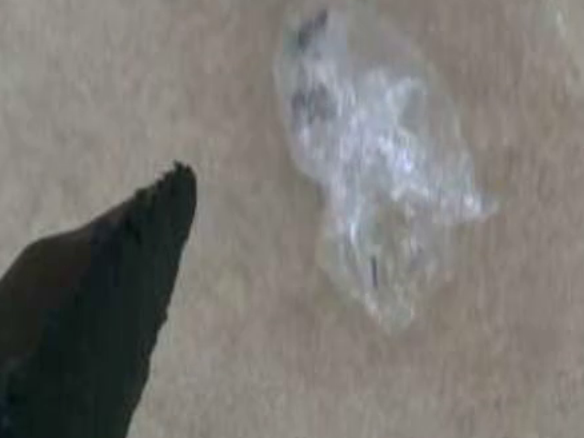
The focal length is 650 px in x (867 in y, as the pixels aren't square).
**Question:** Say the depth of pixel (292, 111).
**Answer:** Roughly 0.353 m from the viewpoint.

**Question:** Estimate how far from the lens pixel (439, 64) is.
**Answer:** The depth is 0.388 m.

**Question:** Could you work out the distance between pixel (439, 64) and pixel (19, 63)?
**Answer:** About 0.236 m apart.

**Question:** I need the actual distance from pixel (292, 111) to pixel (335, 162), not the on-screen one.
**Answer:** Straight line: 0.033 m.

